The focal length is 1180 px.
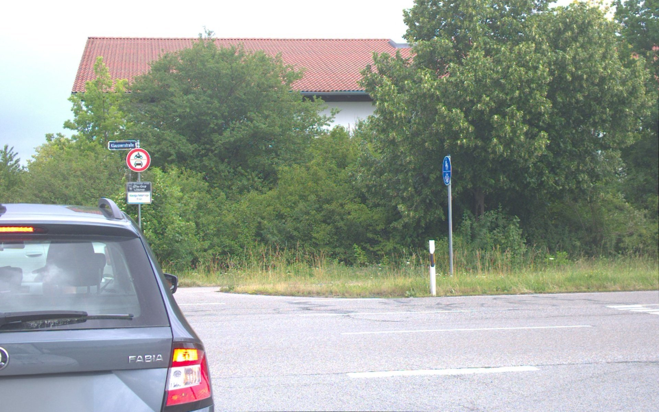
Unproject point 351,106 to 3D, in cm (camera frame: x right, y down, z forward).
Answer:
(96, -378, 4681)

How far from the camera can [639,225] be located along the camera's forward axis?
3385 cm

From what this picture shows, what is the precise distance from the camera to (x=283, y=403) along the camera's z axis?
8.67 metres

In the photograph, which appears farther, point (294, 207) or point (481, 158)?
point (294, 207)

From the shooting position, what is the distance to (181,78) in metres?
37.0

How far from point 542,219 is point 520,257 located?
3.48 m

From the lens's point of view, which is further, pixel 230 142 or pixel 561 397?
pixel 230 142

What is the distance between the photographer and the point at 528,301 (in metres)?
19.6

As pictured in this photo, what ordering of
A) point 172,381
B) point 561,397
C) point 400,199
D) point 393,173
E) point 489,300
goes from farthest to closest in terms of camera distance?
point 393,173
point 400,199
point 489,300
point 561,397
point 172,381

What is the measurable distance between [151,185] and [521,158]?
9275 millimetres

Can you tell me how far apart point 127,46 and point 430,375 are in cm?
4714

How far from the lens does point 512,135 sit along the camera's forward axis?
28.5 metres

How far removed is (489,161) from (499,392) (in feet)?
68.5

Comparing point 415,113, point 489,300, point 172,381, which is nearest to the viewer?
point 172,381

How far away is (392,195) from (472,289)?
9.21m

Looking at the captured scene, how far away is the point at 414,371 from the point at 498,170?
19984 millimetres

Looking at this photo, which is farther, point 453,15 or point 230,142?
point 230,142

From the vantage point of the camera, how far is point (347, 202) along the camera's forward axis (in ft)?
106

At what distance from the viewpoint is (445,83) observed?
1140 inches

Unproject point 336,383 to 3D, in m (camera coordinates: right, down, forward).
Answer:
(0.07, 1.48, 9.64)

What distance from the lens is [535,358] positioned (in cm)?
1095

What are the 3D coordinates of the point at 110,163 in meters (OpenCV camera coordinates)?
(-6.43, -1.12, 34.87)

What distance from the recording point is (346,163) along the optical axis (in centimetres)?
3587
